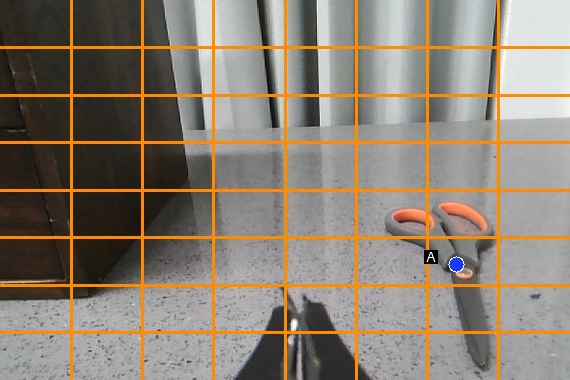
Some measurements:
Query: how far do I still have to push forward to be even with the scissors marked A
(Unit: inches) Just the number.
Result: 7.2
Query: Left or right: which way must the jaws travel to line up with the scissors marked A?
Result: right
